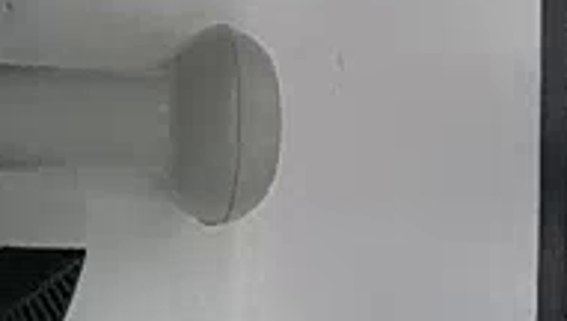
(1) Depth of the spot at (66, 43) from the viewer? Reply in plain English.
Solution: The spot at (66, 43) lies at roughly 235 millimetres from the camera.
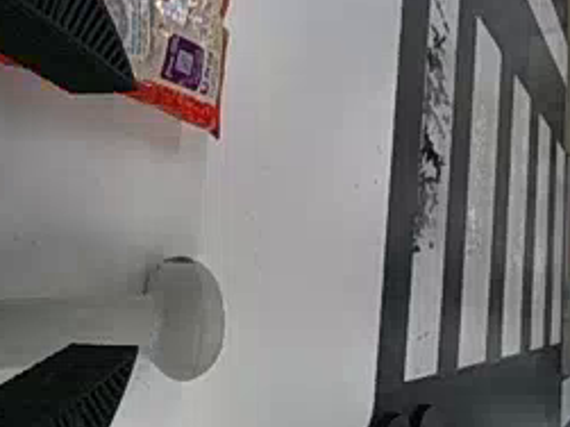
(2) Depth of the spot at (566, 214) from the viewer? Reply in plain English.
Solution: The spot at (566, 214) lies at roughly 5712 millimetres from the camera.
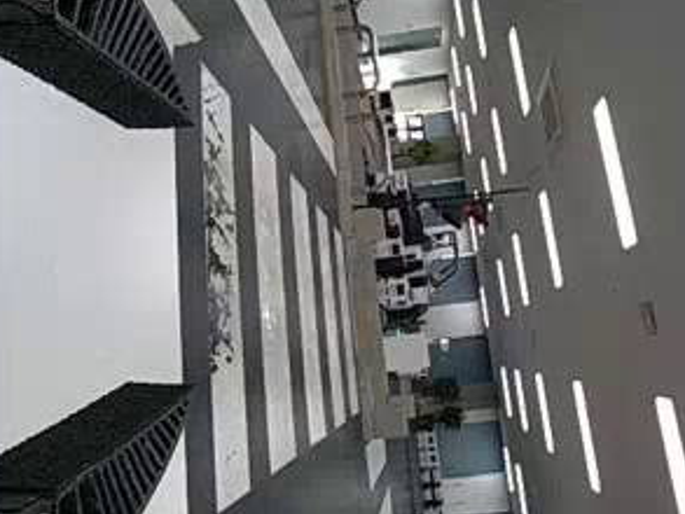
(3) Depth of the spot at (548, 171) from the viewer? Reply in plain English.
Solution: The spot at (548, 171) lies at roughly 6072 millimetres from the camera.
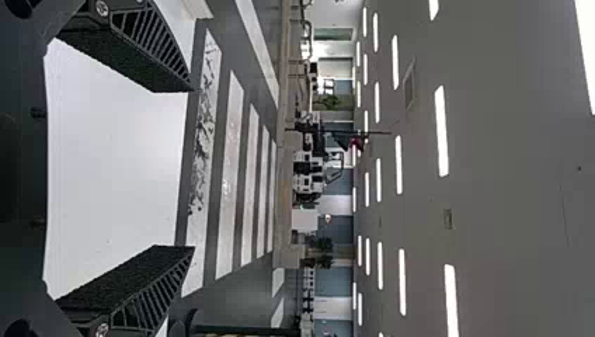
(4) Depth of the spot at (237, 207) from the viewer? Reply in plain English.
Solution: The spot at (237, 207) lies at roughly 3760 millimetres from the camera.
